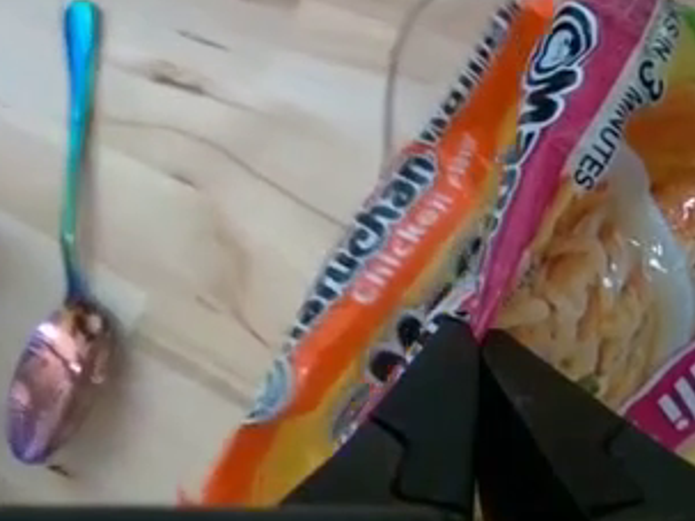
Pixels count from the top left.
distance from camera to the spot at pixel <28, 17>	14.2 in
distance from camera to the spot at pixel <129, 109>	12.7 in
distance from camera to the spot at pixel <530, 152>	4.6 in
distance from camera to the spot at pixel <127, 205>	12.2 in
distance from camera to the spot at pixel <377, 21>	11.2 in
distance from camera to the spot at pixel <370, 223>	6.1 in
